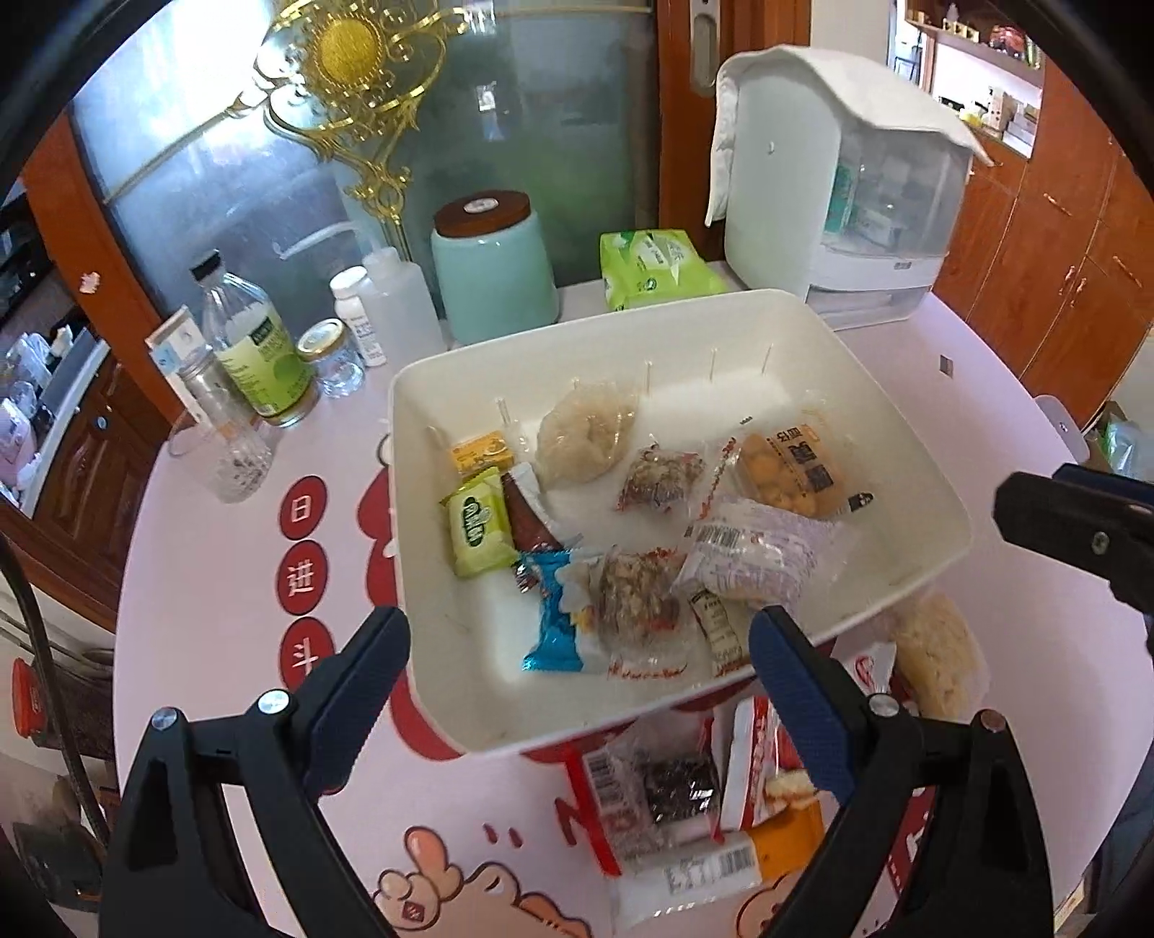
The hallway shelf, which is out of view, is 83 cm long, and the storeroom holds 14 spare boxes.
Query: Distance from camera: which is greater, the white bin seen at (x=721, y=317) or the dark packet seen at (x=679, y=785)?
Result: the white bin
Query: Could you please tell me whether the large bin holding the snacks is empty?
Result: No, the bin has several wrapped snacks in it.
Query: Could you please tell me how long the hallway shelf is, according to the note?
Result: The hallway shelf is 83 cm long.
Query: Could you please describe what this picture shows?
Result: A gripper reaches towards a white bin of wrapped snacks on a pale pink table, with more packets in front of it and bottles, a teal canister and a covered white cabinet behind.
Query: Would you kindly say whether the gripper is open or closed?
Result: The gripper is open, with its two jaws spread apart.
